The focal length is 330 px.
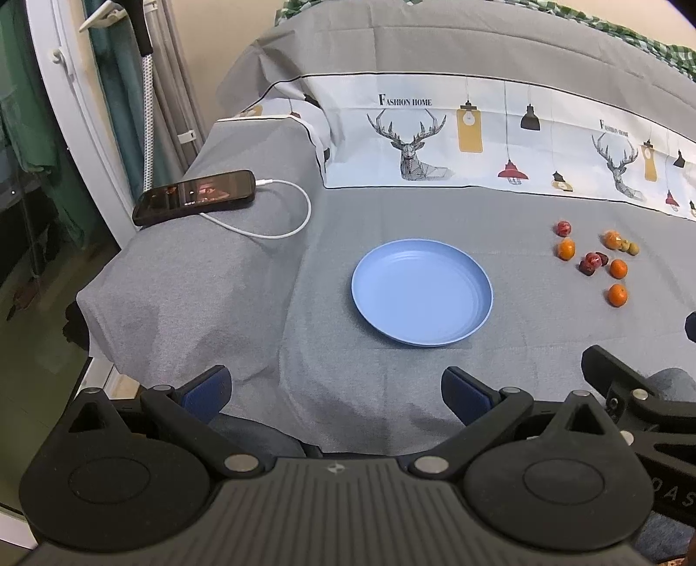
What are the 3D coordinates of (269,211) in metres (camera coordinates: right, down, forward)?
(-0.091, -0.102, 0.405)

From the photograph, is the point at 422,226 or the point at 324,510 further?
the point at 422,226

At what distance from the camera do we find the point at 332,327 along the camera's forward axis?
43.6cm

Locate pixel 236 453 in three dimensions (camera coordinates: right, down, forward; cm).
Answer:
(-2.3, 3.6, 6.3)

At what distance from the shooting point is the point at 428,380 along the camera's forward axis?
0.370m

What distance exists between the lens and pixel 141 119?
659 millimetres

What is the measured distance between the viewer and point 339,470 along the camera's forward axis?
58 mm

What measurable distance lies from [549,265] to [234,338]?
0.506 meters

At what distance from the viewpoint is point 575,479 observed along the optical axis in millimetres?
44

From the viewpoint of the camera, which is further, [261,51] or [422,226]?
[261,51]

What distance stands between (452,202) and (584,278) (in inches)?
12.05

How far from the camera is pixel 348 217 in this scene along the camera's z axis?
60.8 centimetres

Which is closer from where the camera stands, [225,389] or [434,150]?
[225,389]

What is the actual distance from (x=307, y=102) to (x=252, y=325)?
22.59 inches

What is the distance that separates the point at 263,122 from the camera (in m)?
0.541

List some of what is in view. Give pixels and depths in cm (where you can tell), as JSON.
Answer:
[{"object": "black phone", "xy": [195, 197], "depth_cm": 36.9}, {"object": "white charging cable", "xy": [278, 237]}, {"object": "empty blue plate", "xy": [422, 292], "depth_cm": 45.8}, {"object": "floor", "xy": [39, 348]}]

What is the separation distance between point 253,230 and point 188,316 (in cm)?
13.8

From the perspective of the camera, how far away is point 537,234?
0.531m
